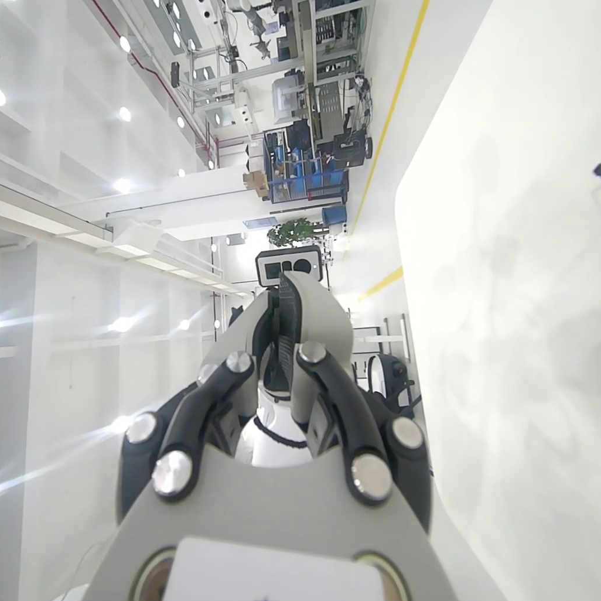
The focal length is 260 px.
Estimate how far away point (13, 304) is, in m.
3.78
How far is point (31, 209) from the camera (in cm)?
358.0
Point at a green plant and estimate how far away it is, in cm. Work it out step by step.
Location: (297, 231)
Endpoints: (270, 241), (313, 224)
Size in pixels = √((313 − 270)² + (241 − 224)²) = 46 px
Physical size ≈ 109.1 cm
Distance = focal length × physical size ÷ size in pixels = 260 × 109.1 ÷ 46 = 616.7 cm
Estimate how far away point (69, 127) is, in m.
4.14
